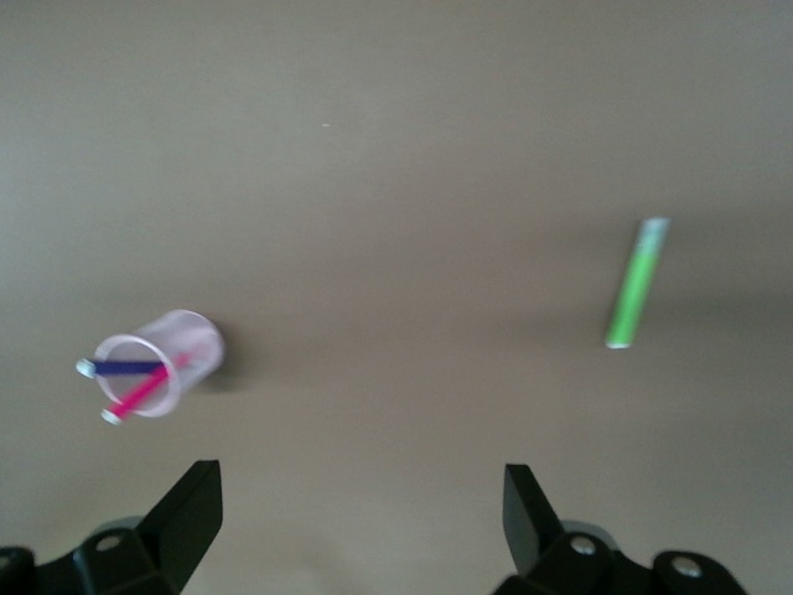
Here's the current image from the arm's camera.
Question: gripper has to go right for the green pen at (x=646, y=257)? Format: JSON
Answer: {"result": true}

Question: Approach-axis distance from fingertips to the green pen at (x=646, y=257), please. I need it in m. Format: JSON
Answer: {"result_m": 0.30}

